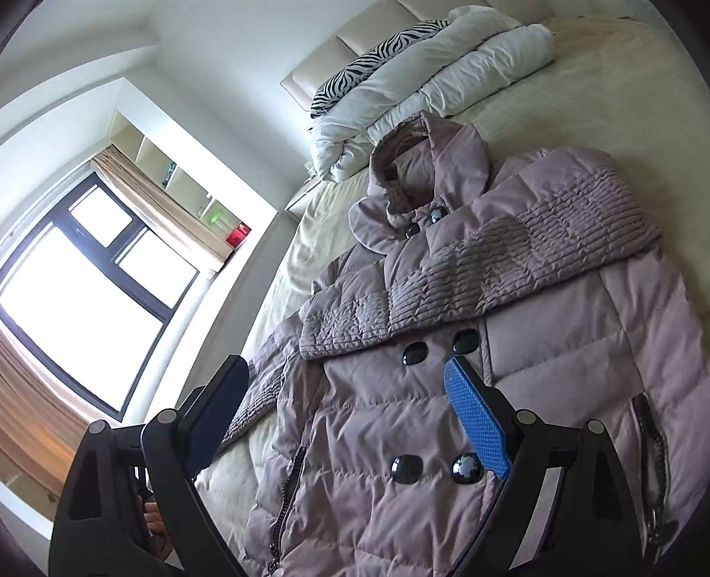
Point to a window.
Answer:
(85, 300)

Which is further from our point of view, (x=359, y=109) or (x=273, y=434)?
(x=359, y=109)

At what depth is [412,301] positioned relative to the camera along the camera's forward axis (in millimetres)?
280

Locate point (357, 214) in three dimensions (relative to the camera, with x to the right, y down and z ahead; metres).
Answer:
(0.004, -0.128, 0.470)

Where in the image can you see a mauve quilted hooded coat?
(443, 399)

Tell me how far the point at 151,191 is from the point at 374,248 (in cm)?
232.6

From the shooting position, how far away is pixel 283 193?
6.522 feet

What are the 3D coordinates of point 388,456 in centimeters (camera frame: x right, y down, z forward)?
(2.9, 14.2, 20.4)

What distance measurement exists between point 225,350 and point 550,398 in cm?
138.2

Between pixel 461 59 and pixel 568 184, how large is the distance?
66.6 cm

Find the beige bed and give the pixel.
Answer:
(601, 85)

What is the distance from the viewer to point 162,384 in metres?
1.494

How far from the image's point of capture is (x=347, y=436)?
0.811 ft

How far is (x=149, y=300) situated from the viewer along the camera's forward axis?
5.973 feet

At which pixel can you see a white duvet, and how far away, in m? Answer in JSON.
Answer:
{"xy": [421, 85], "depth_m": 0.660}

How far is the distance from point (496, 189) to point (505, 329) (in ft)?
0.563

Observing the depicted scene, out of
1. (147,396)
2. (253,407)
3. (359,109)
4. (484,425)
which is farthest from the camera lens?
(147,396)

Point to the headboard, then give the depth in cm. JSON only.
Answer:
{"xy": [354, 45], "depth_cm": 115.1}

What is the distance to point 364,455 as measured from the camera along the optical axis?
0.718 ft

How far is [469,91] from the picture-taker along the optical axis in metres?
0.602

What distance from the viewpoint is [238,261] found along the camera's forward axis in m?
1.774

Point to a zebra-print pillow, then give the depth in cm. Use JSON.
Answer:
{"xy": [376, 58], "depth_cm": 65.5}

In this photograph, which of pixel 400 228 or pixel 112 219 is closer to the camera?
pixel 400 228
